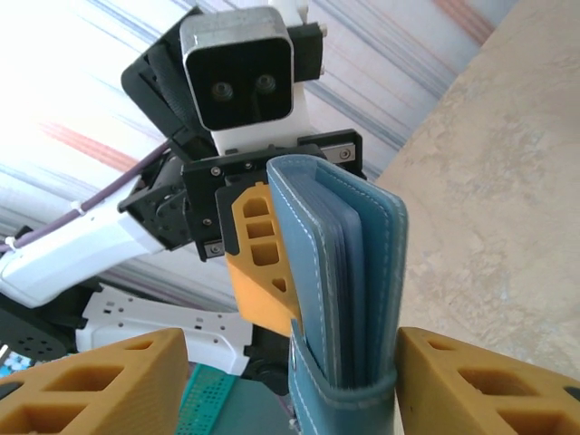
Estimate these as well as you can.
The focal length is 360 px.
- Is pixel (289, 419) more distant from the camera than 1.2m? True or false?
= false
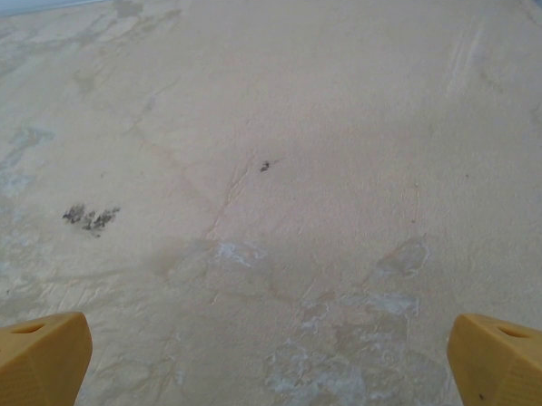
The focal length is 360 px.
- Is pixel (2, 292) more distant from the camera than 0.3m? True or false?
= false
